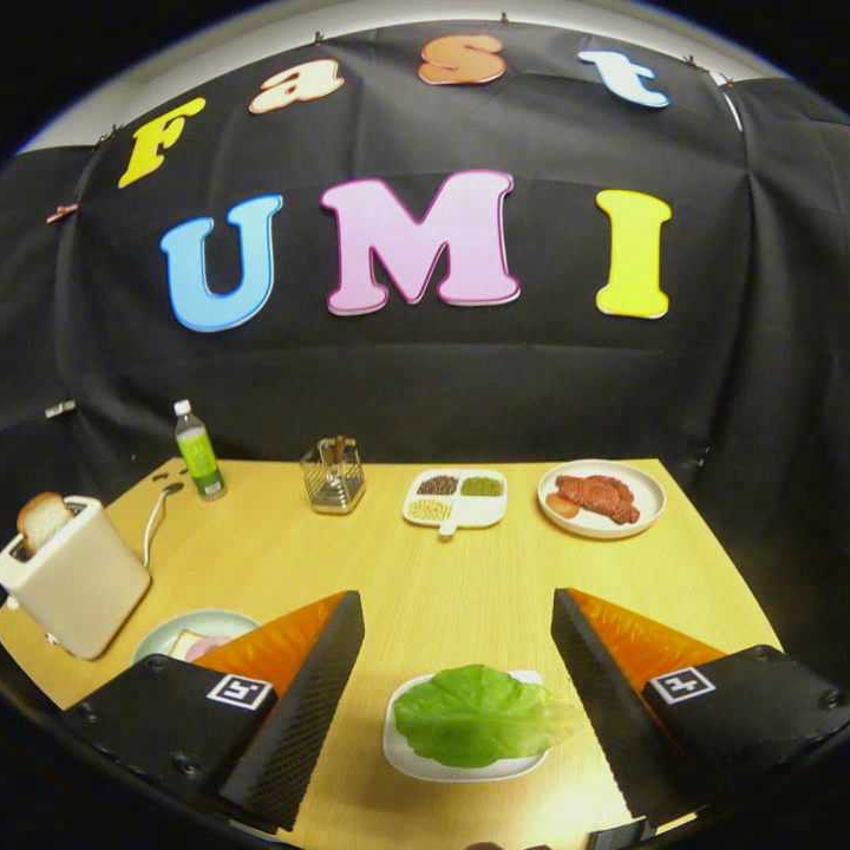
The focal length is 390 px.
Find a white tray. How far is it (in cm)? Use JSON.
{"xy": [475, 509], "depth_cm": 56.7}
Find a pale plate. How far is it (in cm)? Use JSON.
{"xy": [589, 523], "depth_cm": 51.0}
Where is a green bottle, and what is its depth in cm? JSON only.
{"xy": [191, 432], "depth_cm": 58.9}
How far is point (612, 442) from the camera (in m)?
0.787
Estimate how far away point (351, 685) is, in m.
0.294
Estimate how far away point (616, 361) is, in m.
0.707
